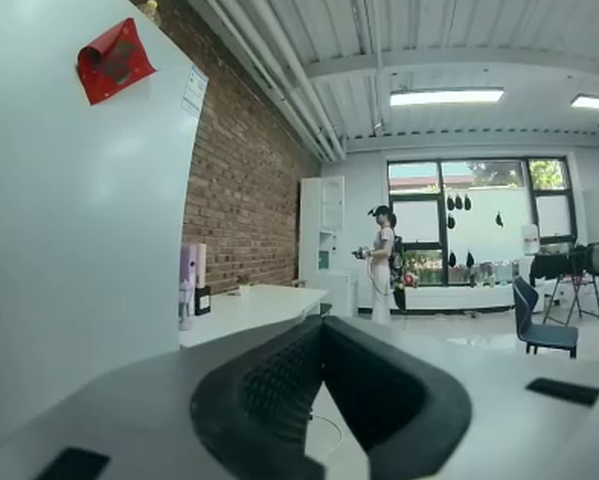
Compute the depth of point (x=515, y=267) in camera coordinates. Roughly is fine. Reply in plain English.
3.0 m, roughly.

Tell me how far into the scene point (x=496, y=267) sits, measured from the camera. Roughly is fine. Reply in plain English.
About 3.2 m from the camera.

what is distance of point (x=311, y=223) to the camera
Roughly is fine. Reply in plain English.
It's 2.8 m away.

